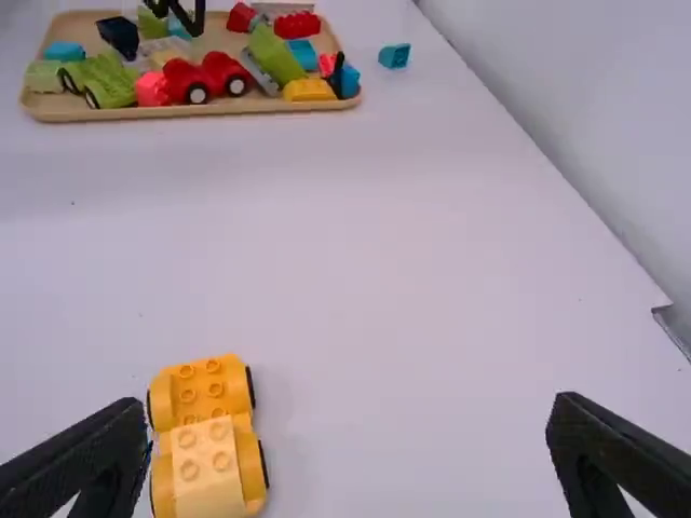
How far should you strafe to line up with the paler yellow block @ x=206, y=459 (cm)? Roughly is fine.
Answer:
left: 7
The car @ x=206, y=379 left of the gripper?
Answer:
Yes.
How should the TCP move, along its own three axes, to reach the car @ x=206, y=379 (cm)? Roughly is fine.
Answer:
left: 9, down: 11, forward: 13
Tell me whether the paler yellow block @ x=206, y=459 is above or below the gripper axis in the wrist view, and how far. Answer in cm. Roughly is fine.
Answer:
down: 11
